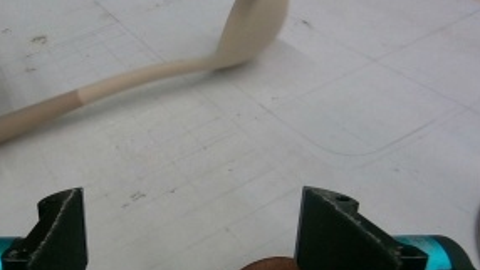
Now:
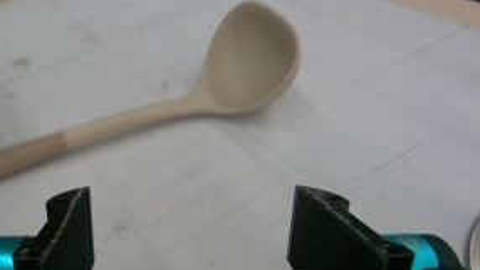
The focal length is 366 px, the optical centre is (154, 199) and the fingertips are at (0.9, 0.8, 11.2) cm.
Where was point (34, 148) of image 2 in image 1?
[51, 106]
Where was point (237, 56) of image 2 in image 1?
[256, 22]
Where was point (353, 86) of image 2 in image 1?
[370, 63]
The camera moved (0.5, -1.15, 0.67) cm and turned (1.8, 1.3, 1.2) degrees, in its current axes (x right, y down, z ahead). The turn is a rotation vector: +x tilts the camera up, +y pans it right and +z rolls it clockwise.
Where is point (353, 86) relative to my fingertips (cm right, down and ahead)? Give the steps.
In image 1: (370, 63)
Lens distortion: small
With the camera's turn undone = (370, 63) rotated by (-1.8, -1.3, -1.2) degrees = (354, 73)
Disparity in y = 73 - 86 = -13 px
Pixels from centre = 73 - 199 = -126 px
Depth = (focal length * move down - pixels from centre * move ahead) / disparity = (366 * (-1.15) - (-126) * 0.67) / (-13) = (-420.9 - (-84.42)) / (-13) = -336.48 / (-13) = 25.9 cm
Right of the camera: about 14.2 cm
Down from the camera: about -8.1 cm
From the fingertips = (right, down, depth) - fingertips = (14.2, -8.1, 25.9) - (0.9, 0.8, 11.2) = (13.3, -8.9, 14.7) cm
Would closing now pinch that exact spot? no
